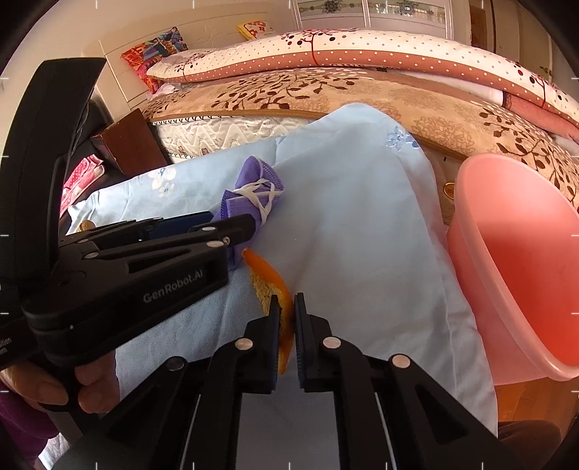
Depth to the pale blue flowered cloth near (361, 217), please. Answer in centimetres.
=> approx. 16 centimetres
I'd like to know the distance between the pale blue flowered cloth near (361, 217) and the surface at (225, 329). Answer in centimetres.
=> approx. 13 centimetres
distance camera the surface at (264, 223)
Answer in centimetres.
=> approx. 18 centimetres
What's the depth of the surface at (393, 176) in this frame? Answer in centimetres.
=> approx. 18 centimetres
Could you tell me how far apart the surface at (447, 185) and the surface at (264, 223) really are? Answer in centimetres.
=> approx. 32 centimetres
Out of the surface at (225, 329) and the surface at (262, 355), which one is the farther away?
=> the surface at (225, 329)
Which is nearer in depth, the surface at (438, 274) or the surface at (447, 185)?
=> the surface at (438, 274)
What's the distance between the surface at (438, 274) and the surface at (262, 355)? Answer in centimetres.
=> approx. 11 centimetres
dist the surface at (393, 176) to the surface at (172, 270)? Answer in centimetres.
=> approx. 19 centimetres
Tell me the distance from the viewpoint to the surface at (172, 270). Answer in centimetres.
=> approx. 6 centimetres
